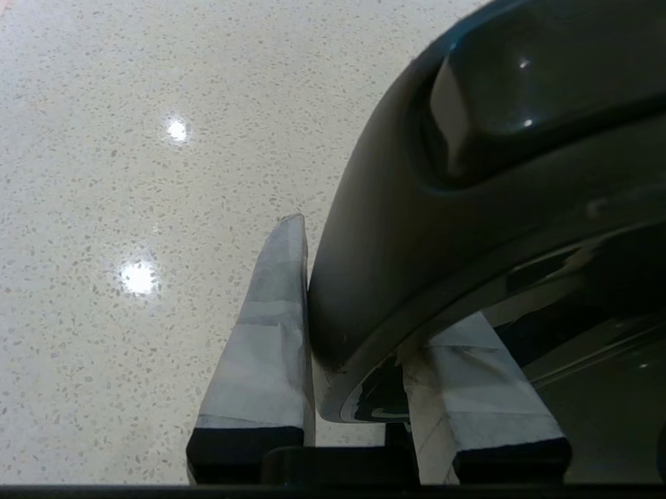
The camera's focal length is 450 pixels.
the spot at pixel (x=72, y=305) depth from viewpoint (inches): 12
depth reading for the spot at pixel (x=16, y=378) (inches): 11
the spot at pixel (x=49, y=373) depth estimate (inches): 11
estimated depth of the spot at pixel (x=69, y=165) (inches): 13
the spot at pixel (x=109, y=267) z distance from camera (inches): 12
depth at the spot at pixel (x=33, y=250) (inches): 12
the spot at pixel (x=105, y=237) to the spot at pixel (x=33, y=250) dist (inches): 2
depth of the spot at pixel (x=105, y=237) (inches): 13
